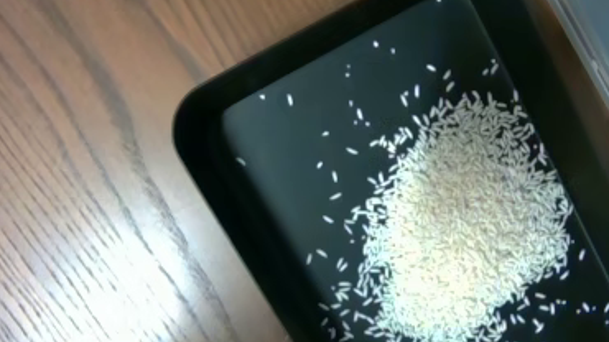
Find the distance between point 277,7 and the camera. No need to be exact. Looks like 30 centimetres.
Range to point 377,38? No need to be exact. 30 centimetres, roughly.
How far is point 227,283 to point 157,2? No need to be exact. It comes to 16 centimetres.
